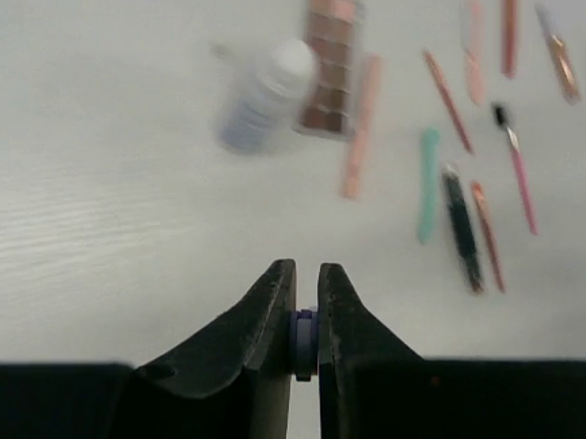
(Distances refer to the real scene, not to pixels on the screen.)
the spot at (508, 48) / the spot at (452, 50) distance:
0.07 m.
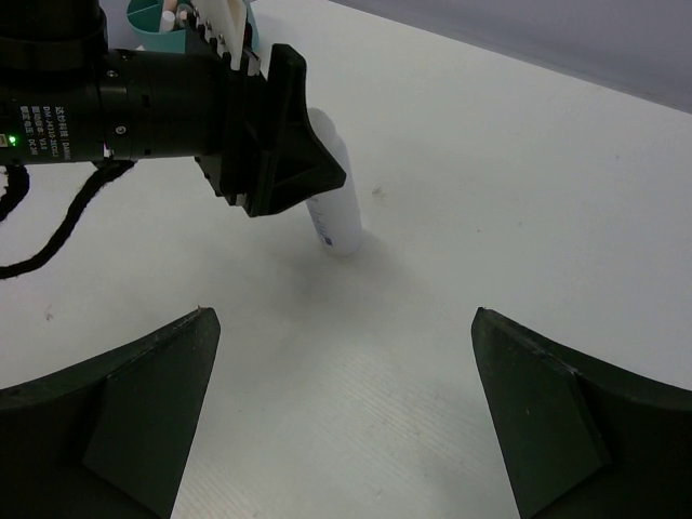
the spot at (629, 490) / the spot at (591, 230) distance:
0.37 m.
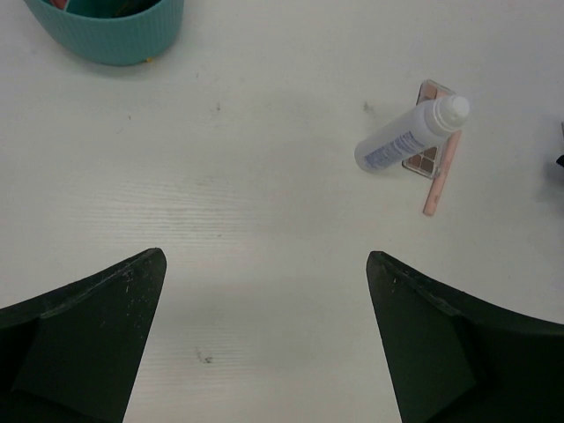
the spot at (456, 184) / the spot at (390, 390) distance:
0.28 m.
